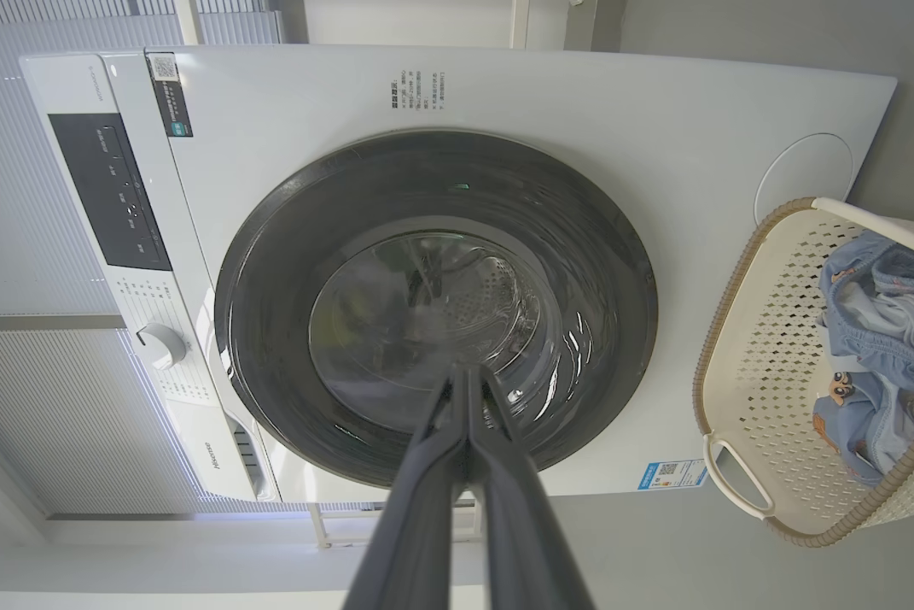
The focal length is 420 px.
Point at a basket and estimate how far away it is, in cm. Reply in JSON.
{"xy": [764, 370], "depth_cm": 48.2}
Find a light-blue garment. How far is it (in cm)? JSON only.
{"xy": [893, 272], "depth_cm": 31.3}
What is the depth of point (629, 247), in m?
0.38
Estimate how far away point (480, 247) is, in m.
0.43
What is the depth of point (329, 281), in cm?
42.2
